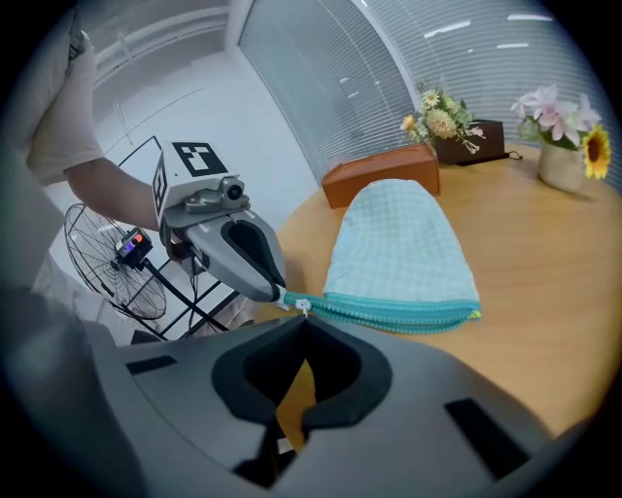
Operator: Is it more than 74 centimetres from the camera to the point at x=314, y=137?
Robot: yes
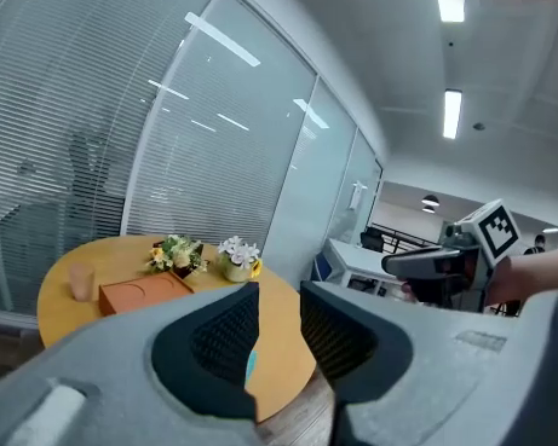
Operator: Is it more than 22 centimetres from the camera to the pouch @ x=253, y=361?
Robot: yes
